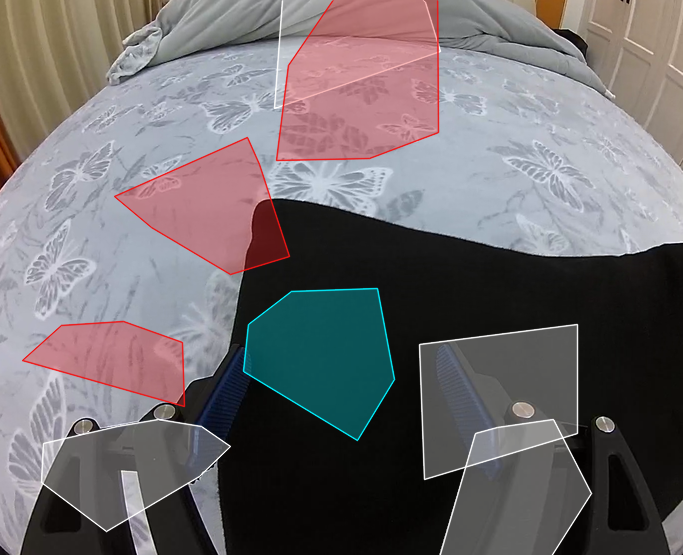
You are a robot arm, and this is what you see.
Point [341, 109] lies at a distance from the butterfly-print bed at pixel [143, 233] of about 27.4 cm.
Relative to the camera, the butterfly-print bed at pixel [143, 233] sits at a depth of 22.3 cm.
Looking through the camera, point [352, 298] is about 15.6 cm away.
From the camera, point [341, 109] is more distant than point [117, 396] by 20.6 cm.
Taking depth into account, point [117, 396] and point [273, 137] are 28.5 cm apart.
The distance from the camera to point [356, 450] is 11.9 cm.
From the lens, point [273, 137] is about 30.7 cm away.
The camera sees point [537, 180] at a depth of 27.9 cm.
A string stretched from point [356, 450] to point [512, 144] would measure 37.9 cm.
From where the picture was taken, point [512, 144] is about 32.3 cm away.
